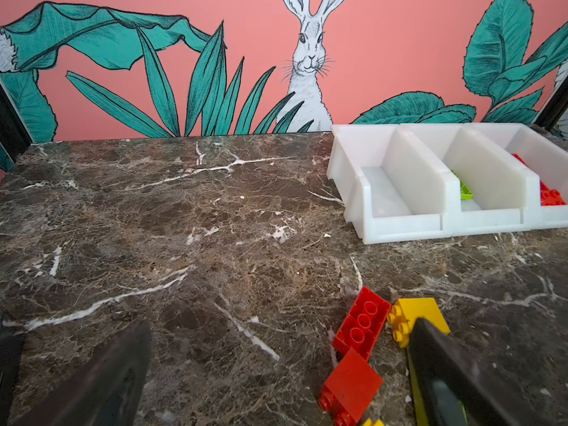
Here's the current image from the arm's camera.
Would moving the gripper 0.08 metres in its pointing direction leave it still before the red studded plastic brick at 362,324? Yes.
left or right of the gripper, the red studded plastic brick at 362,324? right
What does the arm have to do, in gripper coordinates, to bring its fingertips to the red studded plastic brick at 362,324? 0.083 metres to the right, 0.149 metres down and 0.112 metres forward.
